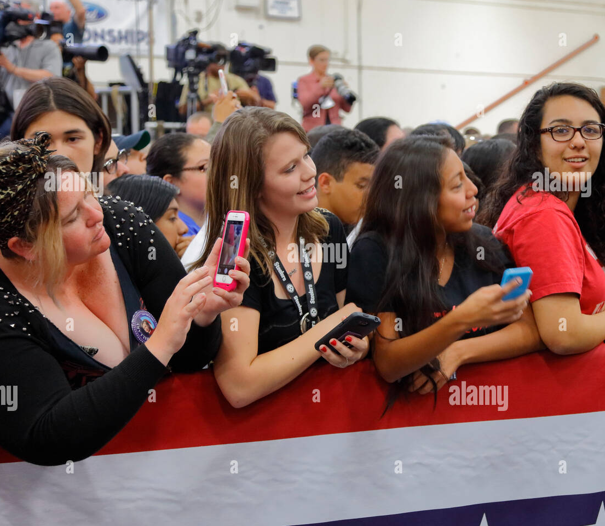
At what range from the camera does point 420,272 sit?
5.97 ft

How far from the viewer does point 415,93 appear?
11471mm

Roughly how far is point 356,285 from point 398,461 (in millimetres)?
433

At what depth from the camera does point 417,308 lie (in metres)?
1.79

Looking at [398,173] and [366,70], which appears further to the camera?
[366,70]

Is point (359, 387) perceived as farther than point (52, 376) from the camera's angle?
Yes

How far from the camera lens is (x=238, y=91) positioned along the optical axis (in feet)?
18.0

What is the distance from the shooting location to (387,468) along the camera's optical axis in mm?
1814

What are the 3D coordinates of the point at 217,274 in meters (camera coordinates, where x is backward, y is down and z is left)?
(-1.56, 0.02, 0.17)

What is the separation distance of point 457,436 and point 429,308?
332mm

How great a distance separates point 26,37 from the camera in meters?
4.41

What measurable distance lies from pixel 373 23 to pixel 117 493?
33.6ft

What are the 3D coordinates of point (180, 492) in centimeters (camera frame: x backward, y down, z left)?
(-168, 50, 27)

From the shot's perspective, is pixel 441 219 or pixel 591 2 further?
pixel 591 2

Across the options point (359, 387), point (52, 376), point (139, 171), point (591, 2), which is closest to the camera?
point (52, 376)

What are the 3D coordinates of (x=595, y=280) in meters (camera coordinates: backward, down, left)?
(-2.01, 0.05, -0.77)

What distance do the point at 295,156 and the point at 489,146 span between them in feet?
5.14

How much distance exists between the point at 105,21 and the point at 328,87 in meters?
3.66

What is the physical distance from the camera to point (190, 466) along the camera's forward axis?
1.69 metres

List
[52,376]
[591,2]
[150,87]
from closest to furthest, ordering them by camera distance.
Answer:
[52,376]
[150,87]
[591,2]

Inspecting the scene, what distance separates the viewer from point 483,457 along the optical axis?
187 cm

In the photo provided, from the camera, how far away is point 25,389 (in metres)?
1.44

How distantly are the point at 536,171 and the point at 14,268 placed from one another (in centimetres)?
141
